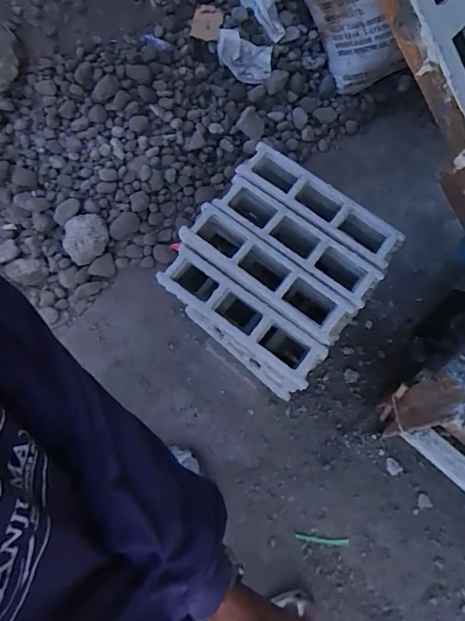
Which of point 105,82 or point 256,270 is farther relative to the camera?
point 105,82

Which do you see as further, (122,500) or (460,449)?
(460,449)

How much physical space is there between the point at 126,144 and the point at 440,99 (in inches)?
51.97

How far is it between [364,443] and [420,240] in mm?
756

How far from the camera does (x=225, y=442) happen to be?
1380mm

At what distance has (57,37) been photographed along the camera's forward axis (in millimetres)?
1459

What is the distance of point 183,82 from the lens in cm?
159.0

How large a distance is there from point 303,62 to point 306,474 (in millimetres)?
1554

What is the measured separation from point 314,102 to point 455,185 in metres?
1.406

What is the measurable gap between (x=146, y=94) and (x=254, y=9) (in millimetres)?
624

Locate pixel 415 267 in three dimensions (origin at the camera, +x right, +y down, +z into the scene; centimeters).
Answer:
(67.2, -16.8, 155.0)

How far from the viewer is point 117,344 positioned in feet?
5.064

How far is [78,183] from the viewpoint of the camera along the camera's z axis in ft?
5.087

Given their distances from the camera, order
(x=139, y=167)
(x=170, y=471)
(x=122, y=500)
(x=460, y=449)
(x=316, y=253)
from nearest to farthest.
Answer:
(x=122, y=500), (x=170, y=471), (x=316, y=253), (x=460, y=449), (x=139, y=167)

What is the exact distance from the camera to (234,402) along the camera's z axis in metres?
1.397

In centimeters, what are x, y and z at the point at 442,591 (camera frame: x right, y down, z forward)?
(54.6, 70.5, 118.8)

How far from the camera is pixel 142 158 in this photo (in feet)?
5.172

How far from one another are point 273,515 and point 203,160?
1204 mm

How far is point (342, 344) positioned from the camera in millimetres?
1436

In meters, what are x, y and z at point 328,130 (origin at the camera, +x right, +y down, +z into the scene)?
(0.406, -0.756, 1.724)

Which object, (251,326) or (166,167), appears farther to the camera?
(166,167)

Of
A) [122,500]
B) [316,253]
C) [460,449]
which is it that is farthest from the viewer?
[460,449]

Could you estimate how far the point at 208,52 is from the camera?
1.606 meters
